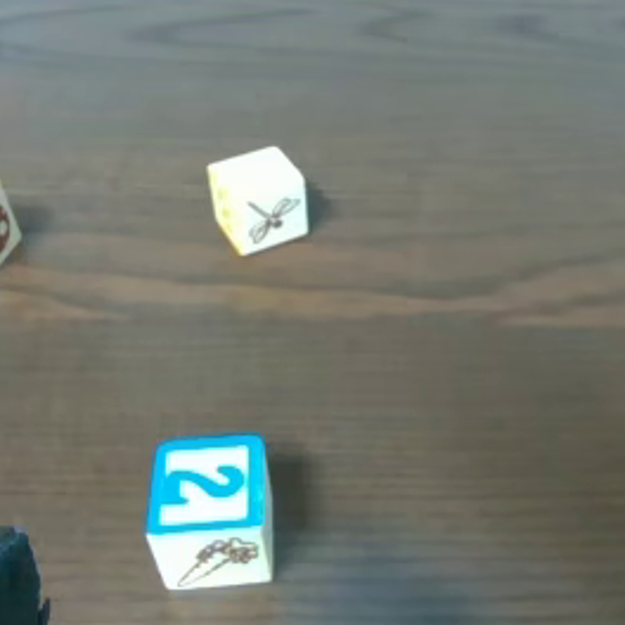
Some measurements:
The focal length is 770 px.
In this gripper camera view, is the block near [209, 481] too wide to fit between fingers that open to 2 centimeters? -> Yes
With the gripper camera fixed, should the block near [209, 481] be shifted right or left to centre it horizontally? -> Right
